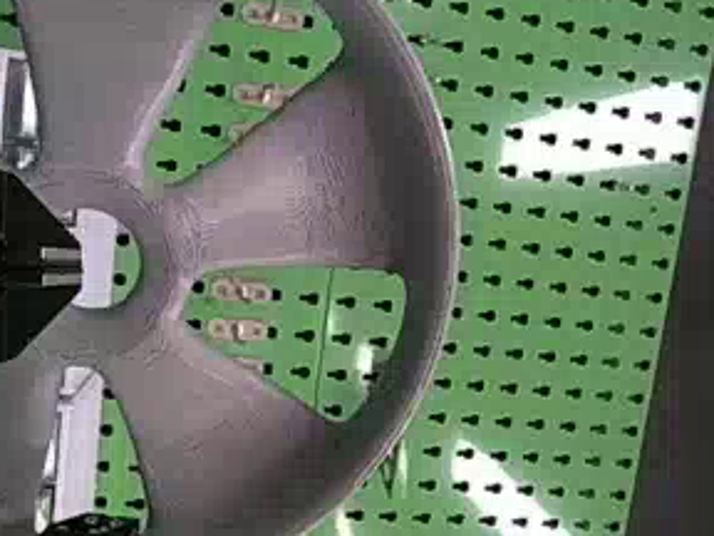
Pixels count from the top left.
Query: Nearer to camera: the surface at <506, 63>, or the surface at <687, 192>?
Result: the surface at <506, 63>
Query: I want to know how far the surface at <457, 112> is from the camera. Round it.
Result: 28 in
Query: Compute the depth of the surface at <296, 336> in camera coordinates. Round it.
Result: 28 in
Query: How much distance separates the camera from the surface at <474, 169>? Round it.
Result: 29 in
